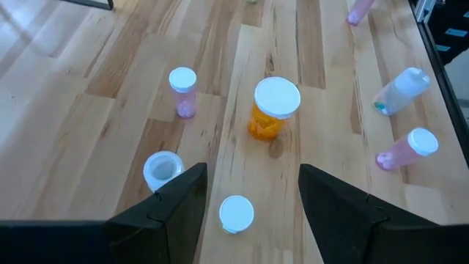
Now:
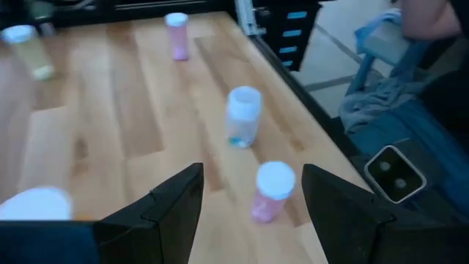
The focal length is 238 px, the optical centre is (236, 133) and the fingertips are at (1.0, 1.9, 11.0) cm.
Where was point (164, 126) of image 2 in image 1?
[327, 72]
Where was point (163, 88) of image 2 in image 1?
[332, 42]
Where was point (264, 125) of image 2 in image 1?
[408, 106]
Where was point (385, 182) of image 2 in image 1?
out of view
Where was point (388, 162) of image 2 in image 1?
out of view
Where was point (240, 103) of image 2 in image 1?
[411, 80]
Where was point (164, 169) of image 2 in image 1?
[324, 104]
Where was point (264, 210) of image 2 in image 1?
[389, 161]
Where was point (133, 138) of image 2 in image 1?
[306, 71]
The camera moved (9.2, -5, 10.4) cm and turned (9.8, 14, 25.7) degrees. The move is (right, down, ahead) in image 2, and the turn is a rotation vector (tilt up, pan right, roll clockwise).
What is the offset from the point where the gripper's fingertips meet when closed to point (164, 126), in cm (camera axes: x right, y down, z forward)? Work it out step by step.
Match in image 1: (327, 72)
Lens distortion: small
Corrected for the turn = (327, 72) rotated by (-9.8, -14, -25.7) degrees = (241, 97)
Shift in x = 241 - 164 = 77 px
Pixels from centre = 241 - 236 = 5 px
Depth = (focal length · move right - pixels from centre · move ahead) / shift = (238 · 9.2 - 5 · 10.4) / 77 = (2189.6 - 52) / 77 = 2137.6 / 77 = 27.8 cm
Right of the camera = (x - centre x) · depth / focal length = (164 - 236) · 27.8 / 238 = -8.4 cm
Down from the camera = (y - centre y) · depth / focal length = (126 - 133) · 27.8 / 238 = -0.8 cm
From the fingertips = (right, down, depth) - fingertips = (-8.4, -0.8, 27.8) - (1.0, 1.9, 11.0) = (-9.4, -2.7, 16.8) cm
Would the fingertips close on that exact spot? no
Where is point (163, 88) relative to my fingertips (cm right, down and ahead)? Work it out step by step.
Match in image 1: (332, 42)
Lens distortion: small
Corrected for the turn = (332, 42) rotated by (-9.8, -14, -25.7) degrees = (233, 71)
Shift in x = 233 - 163 = 70 px
Pixels from centre = 233 - 236 = -3 px
Depth = (focal length · move right - pixels from centre · move ahead) / shift = (238 · 9.2 - (-3) · 10.4) / 70 = (2189.6 - (-31.2)) / 70 = 2220.8 / 70 = 31.7 cm
Right of the camera = (x - centre x) · depth / focal length = (163 - 236) · 31.7 / 238 = -9.7 cm
Down from the camera = (y - centre y) · depth / focal length = (88 - 133) · 31.7 / 238 = -6.0 cm
From the fingertips = (right, down, depth) - fingertips = (-9.7, -6.0, 31.7) - (1.0, 1.9, 11.0) = (-10.7, -7.9, 20.7) cm
Would the fingertips close on that exact spot? no
